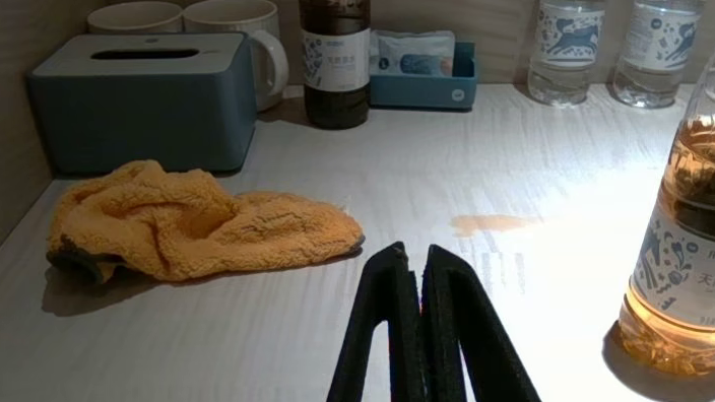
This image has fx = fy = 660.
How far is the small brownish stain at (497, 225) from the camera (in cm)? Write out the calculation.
Actual size ≈ 5.9 cm
Edge pixels: (454, 227), (531, 224)
Size in the image = √((531 − 454)² + (227 − 224)²) = 77 px
Depth = focal length × actual size ÷ size in the image = 660 × 5.9 ÷ 77 = 50.6 cm
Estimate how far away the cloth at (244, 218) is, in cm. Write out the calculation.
Actual size ≈ 19.7 cm
Edge pixels: (52, 223), (348, 216)
Size in the image = √((348 − 52)² + (223 − 216)²) = 296 px
Depth = focal length × actual size ÷ size in the image = 660 × 19.7 ÷ 296 = 43.9 cm
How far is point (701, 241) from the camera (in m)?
0.326
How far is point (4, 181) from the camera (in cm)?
49.9
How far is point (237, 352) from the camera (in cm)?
40.0
